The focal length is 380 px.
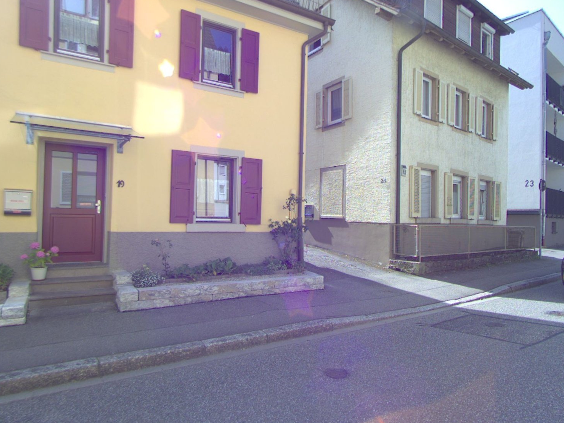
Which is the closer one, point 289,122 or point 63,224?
point 63,224

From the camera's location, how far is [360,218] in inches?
452

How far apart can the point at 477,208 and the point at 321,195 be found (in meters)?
6.56

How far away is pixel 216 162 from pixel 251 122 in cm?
117

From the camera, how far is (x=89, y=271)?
646 centimetres

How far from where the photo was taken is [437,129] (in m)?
12.4

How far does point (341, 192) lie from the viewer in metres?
12.2

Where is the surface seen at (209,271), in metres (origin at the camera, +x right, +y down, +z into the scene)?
(-1.40, 1.12, 7.24)

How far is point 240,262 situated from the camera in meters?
8.00

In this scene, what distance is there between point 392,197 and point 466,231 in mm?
2744

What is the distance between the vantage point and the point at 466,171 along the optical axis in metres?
13.8

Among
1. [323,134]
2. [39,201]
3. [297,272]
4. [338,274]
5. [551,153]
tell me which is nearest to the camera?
[39,201]

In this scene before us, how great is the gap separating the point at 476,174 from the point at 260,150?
31.4ft

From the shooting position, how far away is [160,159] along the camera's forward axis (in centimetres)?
720

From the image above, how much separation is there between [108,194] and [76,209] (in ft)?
2.25

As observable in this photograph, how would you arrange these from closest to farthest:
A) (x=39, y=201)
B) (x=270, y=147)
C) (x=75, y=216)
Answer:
(x=39, y=201)
(x=75, y=216)
(x=270, y=147)

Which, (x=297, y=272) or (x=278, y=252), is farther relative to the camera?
(x=278, y=252)

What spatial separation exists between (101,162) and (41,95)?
1444 mm

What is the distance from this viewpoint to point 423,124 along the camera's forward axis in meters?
11.9

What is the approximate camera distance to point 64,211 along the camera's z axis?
6719mm

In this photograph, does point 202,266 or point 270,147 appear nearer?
point 202,266

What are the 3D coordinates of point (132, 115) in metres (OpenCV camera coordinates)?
(-2.76, -1.70, 6.85)

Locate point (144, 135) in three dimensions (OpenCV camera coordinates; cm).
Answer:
(-258, -138, 700)
